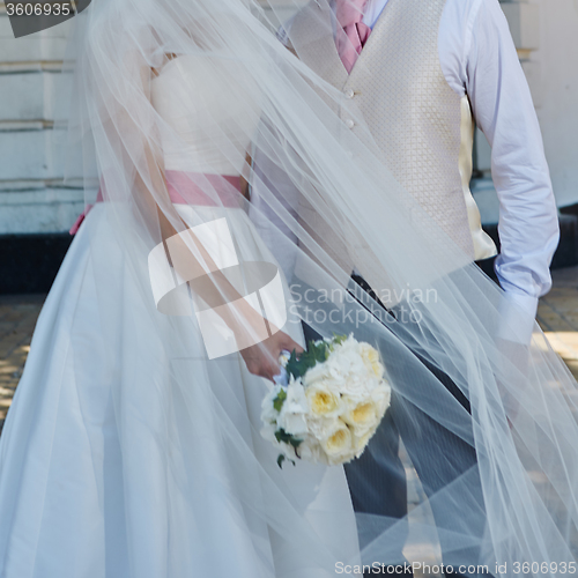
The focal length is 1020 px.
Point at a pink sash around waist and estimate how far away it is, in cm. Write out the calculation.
Position in the image: (187, 192)
Edges: (79, 215), (241, 184)
Apparent size = √((241 - 79)² + (215 - 184)²) = 165 px
Real size ≈ 27.5 cm
Distance from the camera = focal length · real size / apparent size = 1020 · 27.5 / 165 = 170.0 cm
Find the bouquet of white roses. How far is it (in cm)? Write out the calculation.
Position in the image: (326, 402)
Edges: (278, 462), (375, 349)
Apparent size = √((375 - 278)² + (462 - 349)²) = 149 px
Real size ≈ 21.2 cm
Distance from the camera = focal length · real size / apparent size = 1020 · 21.2 / 149 = 145.1 cm
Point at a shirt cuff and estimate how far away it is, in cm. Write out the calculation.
Position in the image: (517, 317)
Edges: (516, 342), (518, 293)
Apparent size = √((518 - 516)² + (342 - 293)²) = 49 px
Real size ≈ 7.9 cm
Distance from the camera = focal length · real size / apparent size = 1020 · 7.9 / 49 = 164.4 cm
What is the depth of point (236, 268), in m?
1.619
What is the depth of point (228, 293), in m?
1.600
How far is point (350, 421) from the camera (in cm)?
143.4
